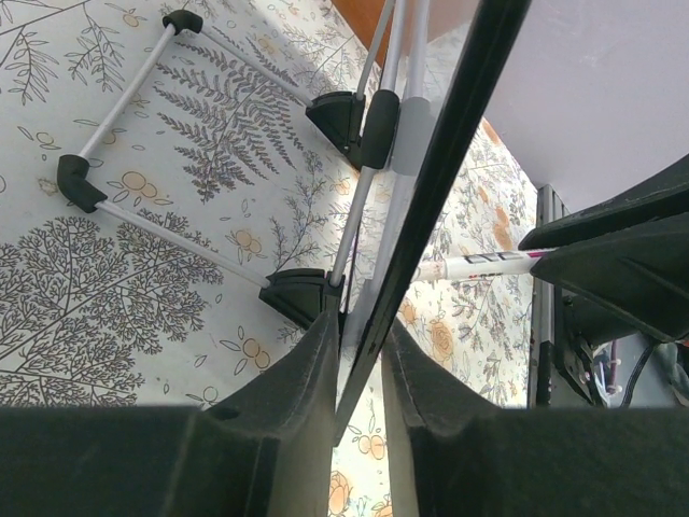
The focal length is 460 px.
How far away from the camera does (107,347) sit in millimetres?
181

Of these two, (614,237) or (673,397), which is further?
(673,397)

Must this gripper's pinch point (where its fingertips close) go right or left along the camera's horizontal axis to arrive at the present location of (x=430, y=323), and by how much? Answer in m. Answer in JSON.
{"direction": "right", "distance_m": 0.058}

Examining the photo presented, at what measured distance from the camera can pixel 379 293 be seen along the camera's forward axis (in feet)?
0.343

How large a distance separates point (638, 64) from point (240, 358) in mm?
690

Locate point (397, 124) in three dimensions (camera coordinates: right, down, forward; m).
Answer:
(0.017, -0.042, 0.145)

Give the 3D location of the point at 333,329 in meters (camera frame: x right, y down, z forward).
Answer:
(-0.003, 0.019, 0.127)

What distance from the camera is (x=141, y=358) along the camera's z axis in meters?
0.188

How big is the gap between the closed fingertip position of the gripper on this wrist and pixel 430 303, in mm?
214

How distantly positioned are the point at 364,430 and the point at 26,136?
0.209 meters

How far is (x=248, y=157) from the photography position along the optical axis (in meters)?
0.284

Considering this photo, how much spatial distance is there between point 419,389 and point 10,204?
0.175 metres

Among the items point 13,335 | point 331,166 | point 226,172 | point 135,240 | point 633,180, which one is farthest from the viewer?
point 633,180

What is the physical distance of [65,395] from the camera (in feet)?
0.539

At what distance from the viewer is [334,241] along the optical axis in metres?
0.306

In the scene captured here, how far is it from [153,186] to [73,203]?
0.039 m

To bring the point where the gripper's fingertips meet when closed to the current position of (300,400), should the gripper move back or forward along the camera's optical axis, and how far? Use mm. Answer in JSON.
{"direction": "back", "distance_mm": 69}

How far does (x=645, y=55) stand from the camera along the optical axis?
24.17 inches

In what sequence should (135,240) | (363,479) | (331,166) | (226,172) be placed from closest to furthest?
(135,240) → (363,479) → (226,172) → (331,166)

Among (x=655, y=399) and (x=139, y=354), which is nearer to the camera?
(x=139, y=354)

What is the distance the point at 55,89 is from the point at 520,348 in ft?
1.316

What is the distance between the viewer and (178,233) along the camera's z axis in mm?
226

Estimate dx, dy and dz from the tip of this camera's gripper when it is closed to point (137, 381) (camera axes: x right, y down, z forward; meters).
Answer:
(-0.086, 0.028, 0.034)

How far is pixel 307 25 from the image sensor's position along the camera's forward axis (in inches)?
16.20

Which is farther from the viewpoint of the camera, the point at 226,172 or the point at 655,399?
the point at 655,399

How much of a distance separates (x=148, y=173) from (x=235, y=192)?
0.049m

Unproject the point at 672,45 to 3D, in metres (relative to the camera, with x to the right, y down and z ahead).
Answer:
(0.443, -0.287, 0.598)
